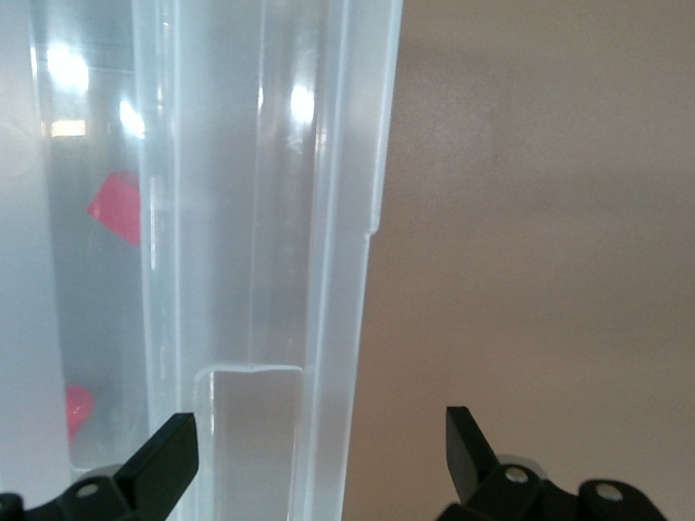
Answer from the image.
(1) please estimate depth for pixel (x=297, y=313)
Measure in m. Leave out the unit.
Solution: 0.320
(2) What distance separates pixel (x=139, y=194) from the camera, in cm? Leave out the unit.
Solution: 28.5
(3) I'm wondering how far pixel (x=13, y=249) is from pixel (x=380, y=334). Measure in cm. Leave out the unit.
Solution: 26.8
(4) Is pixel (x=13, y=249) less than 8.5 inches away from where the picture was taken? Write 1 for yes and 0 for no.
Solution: 0
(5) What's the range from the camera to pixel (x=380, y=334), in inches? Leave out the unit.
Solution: 13.2
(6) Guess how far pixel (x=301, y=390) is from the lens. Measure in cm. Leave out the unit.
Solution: 33.6
